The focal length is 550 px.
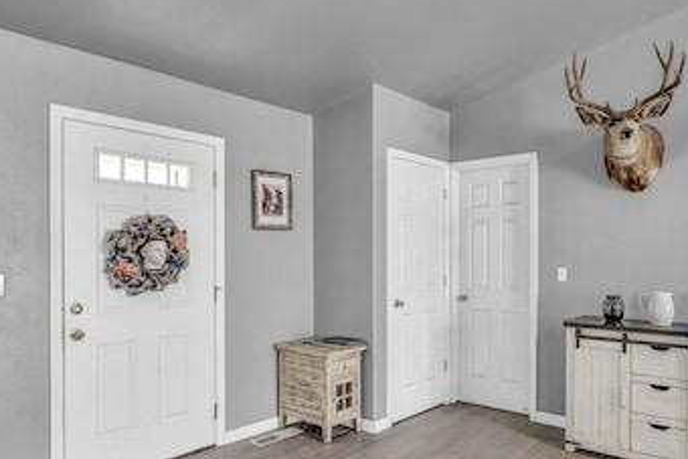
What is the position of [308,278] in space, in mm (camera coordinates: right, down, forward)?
(-261, 400, 4469)

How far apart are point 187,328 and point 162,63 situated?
1650 millimetres

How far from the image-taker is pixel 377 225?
4.08 meters

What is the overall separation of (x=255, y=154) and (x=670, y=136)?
285cm

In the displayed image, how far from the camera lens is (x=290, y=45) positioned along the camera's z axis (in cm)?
351

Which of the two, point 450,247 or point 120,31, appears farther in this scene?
point 450,247

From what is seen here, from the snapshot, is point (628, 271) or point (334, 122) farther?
point (334, 122)

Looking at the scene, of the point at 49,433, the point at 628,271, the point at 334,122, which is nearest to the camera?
the point at 49,433

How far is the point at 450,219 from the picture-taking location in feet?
15.5

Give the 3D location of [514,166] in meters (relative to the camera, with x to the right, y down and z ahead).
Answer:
(1.39, -0.50, 4.36)

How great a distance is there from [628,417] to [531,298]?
3.86ft

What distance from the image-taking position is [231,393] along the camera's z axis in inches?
153

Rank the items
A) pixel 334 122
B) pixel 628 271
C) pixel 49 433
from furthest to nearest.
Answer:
pixel 334 122
pixel 628 271
pixel 49 433

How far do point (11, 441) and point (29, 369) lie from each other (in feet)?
1.21

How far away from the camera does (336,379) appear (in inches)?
153

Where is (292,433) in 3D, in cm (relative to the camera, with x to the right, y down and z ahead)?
(-36, 150, 402)

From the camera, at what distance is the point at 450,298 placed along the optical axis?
470 cm

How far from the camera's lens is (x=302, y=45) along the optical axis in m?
3.52

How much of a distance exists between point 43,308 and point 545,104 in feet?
11.7

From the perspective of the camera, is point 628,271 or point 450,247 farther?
point 450,247

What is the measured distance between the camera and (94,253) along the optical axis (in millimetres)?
3289

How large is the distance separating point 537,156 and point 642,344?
1.63 m

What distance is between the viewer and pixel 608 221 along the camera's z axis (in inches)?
148
